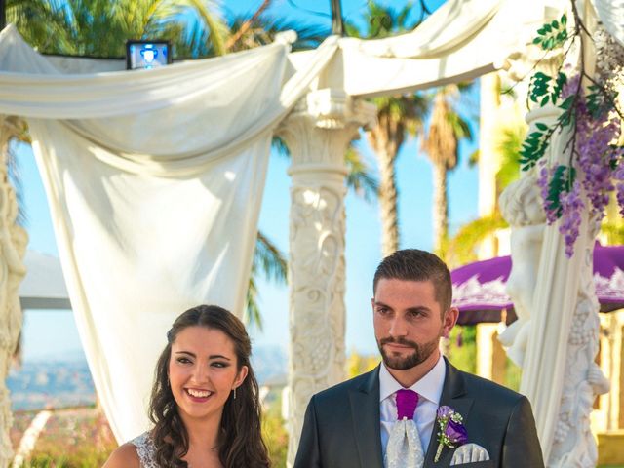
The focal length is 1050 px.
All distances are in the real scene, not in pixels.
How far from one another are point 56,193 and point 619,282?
6.43 metres

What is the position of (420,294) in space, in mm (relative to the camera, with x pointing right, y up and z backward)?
(300, -168, -2912)

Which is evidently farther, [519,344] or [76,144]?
[76,144]

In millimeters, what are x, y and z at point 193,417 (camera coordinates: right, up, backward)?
(-382, -592, -3396)

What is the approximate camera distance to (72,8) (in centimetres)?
866

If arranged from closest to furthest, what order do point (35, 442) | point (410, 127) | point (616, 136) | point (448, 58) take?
1. point (616, 136)
2. point (448, 58)
3. point (35, 442)
4. point (410, 127)

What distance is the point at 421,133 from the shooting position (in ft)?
85.9

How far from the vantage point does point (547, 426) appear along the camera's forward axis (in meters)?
5.93

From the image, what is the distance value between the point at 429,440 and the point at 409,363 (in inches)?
9.3

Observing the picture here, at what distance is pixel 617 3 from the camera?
17.3 feet

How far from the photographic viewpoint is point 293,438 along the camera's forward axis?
25.6ft

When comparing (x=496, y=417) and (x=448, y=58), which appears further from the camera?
(x=448, y=58)

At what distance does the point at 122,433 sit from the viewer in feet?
24.5

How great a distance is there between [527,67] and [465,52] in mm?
738

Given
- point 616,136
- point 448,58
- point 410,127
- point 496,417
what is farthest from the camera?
point 410,127

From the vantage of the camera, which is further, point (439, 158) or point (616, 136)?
point (439, 158)

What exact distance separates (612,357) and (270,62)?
13.7 m

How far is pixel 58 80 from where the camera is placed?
7340mm

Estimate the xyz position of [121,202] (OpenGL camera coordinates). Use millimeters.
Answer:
(-1393, 232, -7703)

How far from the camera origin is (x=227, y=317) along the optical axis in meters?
3.46

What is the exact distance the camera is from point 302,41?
11.2 meters

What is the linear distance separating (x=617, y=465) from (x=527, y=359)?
37.9 ft

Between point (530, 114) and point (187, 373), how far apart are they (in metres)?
3.45
